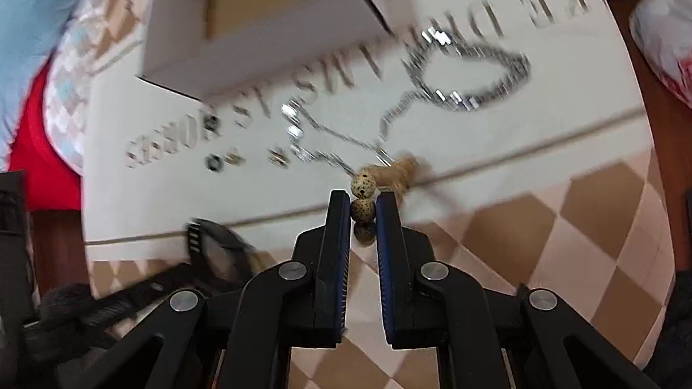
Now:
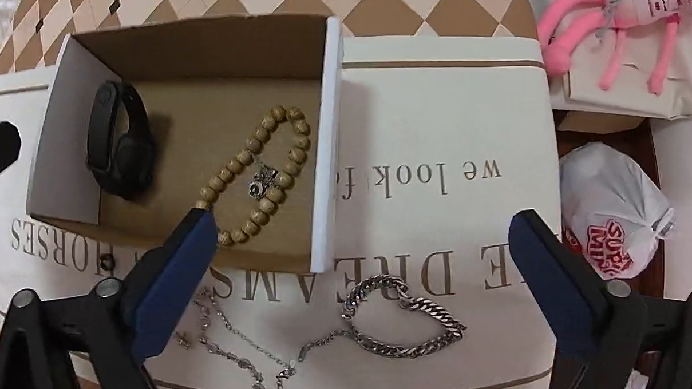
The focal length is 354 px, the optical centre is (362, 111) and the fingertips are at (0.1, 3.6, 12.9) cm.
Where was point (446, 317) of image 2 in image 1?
[506, 55]
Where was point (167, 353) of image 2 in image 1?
[267, 181]
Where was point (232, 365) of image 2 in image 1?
[325, 167]
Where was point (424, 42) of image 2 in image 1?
out of view
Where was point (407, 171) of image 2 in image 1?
out of view
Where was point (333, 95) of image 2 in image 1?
out of view
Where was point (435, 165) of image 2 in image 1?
out of view
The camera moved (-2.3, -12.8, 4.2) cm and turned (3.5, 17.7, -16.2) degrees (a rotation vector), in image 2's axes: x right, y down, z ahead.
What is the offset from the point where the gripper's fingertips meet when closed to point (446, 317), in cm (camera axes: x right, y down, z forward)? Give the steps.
Same point in image 1: (506, 55)
Lens distortion: too large to triangulate
Estimated depth ≈ 18.4 cm
Right of the camera ≈ 5.2 cm
Down from the camera ≈ 12.5 cm
From the fingertips = (right, down, depth) - fingertips = (5.2, 12.5, 18.4) - (0.1, 3.6, 12.9) = (5.1, 8.9, 5.5) cm
If I closed now, would that point be between the fingertips? no
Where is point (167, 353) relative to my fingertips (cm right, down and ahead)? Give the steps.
Same point in image 1: (267, 181)
Lens distortion: too large to triangulate
Estimated depth ≈ 16.8 cm
Right of the camera ≈ -13.0 cm
Down from the camera ≈ 16.2 cm
From the fingertips = (right, down, depth) - fingertips = (-13.0, 16.2, 16.8) - (0.1, 3.6, 12.9) = (-13.1, 12.6, 3.9) cm
If I closed now, would that point be between the fingertips? no
